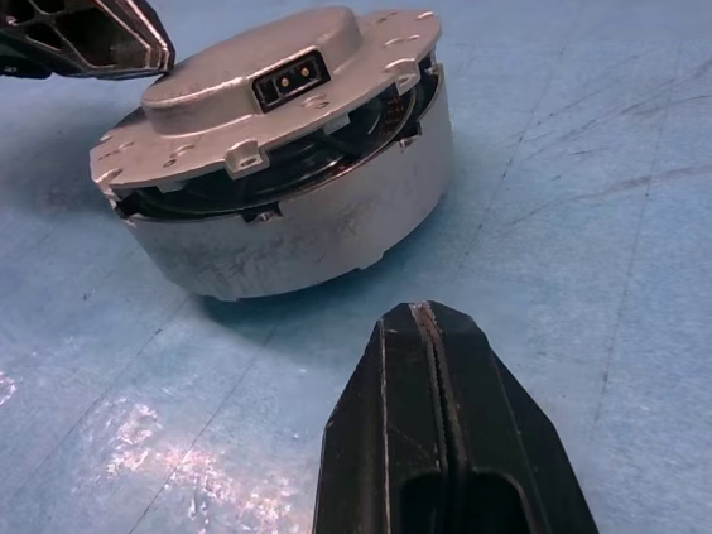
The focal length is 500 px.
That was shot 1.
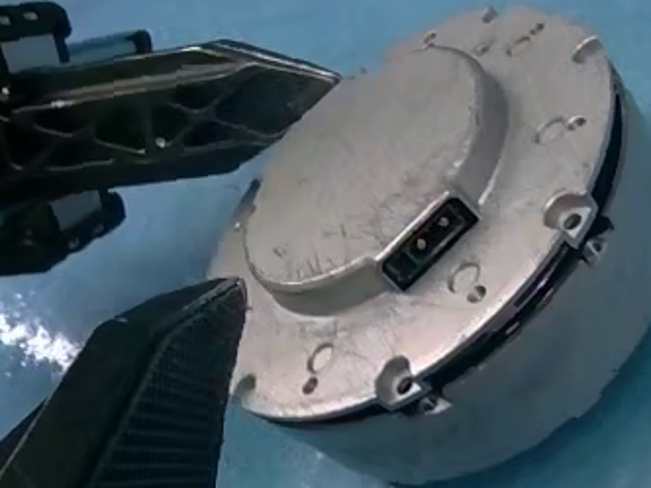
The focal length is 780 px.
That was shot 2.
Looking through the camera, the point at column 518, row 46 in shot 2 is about 145 mm away.
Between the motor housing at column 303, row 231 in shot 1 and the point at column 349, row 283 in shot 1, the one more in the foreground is the motor housing at column 303, row 231 in shot 1.
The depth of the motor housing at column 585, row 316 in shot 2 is 119 mm.
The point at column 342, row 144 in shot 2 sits 152 mm from the camera.
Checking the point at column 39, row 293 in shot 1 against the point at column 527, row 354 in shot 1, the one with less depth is the point at column 527, row 354 in shot 1.
